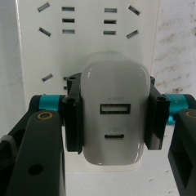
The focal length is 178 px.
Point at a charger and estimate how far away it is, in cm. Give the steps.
Location: (113, 118)
Edge pixels: (115, 60), (115, 165)
Span in pixels = 165 - 60 = 105 px
Physical span ≈ 4.4 cm
Distance from the camera = focal length × physical span / span in pixels = 178 × 4.4 / 105 = 7.5 cm
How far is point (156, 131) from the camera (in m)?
0.069
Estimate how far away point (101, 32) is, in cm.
10.9
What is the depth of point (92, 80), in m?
0.066
